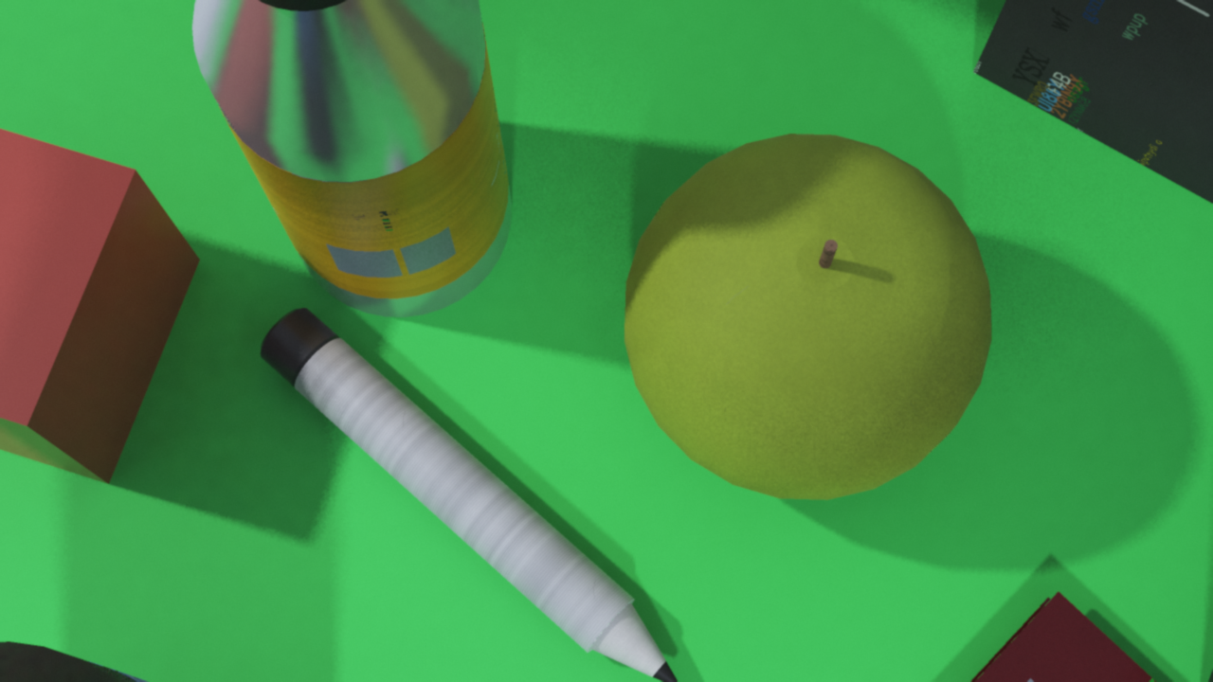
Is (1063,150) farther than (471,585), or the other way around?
(1063,150)

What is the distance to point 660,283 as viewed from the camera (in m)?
0.355

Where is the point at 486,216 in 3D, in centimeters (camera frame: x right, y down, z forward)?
(-2.7, -2.8, 38.8)

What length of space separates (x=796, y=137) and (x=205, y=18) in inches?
4.94

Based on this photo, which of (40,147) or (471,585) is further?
(471,585)

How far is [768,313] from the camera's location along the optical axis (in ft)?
1.119

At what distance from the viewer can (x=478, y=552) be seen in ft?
1.282

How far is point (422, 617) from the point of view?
39.6 centimetres

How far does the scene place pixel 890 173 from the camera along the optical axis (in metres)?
0.356

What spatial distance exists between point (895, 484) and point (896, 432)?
5.7cm

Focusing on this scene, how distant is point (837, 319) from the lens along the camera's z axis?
1.115 feet

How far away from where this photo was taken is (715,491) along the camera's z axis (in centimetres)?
40.4

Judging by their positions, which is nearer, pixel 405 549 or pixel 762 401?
pixel 762 401

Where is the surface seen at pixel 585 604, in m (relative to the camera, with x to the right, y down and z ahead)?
(-0.005, 0.058, 0.381)

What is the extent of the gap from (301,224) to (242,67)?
61 millimetres

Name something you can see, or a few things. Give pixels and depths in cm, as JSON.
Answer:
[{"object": "marker", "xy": [461, 492], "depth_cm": 38.8}]

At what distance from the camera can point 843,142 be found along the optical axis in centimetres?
36.4

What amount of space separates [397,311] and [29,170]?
0.298 feet
